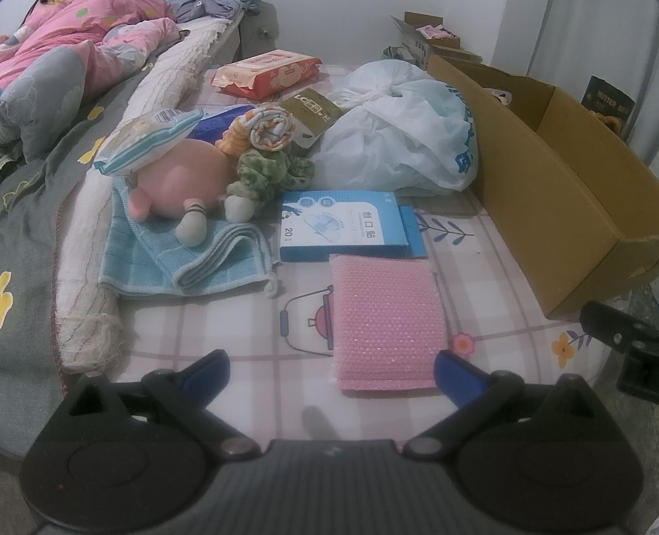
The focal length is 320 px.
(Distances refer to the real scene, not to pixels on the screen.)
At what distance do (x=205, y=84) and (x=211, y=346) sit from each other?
537 millimetres

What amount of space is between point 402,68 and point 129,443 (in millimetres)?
410

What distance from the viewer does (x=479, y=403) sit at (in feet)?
0.248

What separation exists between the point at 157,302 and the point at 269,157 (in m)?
0.156

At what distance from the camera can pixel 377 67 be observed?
0.328m

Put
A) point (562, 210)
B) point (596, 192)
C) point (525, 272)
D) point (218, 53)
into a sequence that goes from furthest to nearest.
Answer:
point (218, 53) → point (596, 192) → point (525, 272) → point (562, 210)

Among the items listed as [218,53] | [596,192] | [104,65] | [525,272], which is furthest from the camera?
[218,53]

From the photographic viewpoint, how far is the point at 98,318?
0.186 metres

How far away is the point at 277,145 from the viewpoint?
0.260 m

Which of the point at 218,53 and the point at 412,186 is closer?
the point at 412,186

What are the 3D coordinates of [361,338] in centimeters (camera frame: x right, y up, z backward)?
(2.1, -4.6, -20.3)

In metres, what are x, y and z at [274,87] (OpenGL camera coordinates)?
(-0.096, 0.309, -0.481)

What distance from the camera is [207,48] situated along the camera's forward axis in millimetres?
615

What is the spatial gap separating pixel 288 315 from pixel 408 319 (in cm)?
8.9

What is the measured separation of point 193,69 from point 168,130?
0.416m

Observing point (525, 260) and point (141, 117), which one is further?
point (525, 260)

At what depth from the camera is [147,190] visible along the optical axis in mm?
237

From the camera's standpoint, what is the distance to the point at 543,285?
0.252 metres

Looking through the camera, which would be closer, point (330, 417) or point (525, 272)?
point (330, 417)

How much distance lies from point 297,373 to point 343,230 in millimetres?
125

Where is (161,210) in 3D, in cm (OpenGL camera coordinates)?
(-14.5, 5.0, -24.5)

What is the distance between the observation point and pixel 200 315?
9.14 inches

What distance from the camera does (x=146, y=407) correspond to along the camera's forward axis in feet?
0.259
